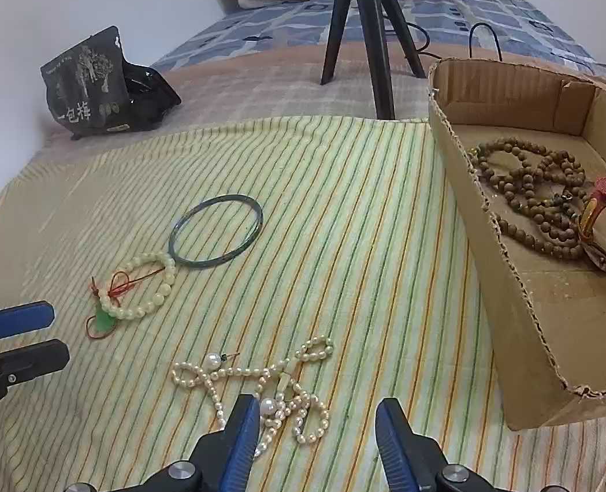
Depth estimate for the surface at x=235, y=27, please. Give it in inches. 31.7 in.
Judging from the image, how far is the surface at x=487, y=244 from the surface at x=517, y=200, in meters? 0.094 m.
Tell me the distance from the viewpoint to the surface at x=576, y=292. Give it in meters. 0.155 m.
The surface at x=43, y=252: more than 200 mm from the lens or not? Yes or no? Yes.
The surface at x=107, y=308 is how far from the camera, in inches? 8.5 in.
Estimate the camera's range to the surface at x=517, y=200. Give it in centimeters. 20.2 cm.
